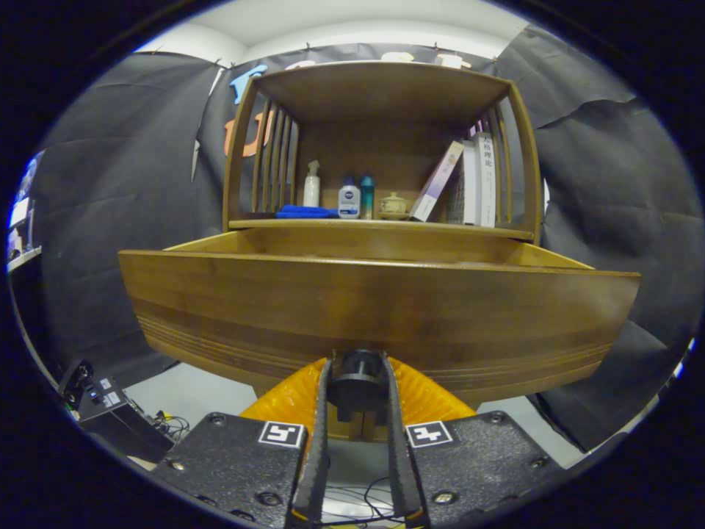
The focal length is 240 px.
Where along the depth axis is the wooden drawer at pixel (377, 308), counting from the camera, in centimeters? about 14.0 centimeters
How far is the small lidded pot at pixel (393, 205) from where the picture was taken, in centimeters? about 59.4 centimeters
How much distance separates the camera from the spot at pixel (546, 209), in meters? about 0.782 meters
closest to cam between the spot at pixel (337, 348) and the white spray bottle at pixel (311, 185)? the spot at pixel (337, 348)
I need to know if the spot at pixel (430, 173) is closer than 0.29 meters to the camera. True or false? false
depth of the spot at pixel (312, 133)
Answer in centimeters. about 64.2 centimeters
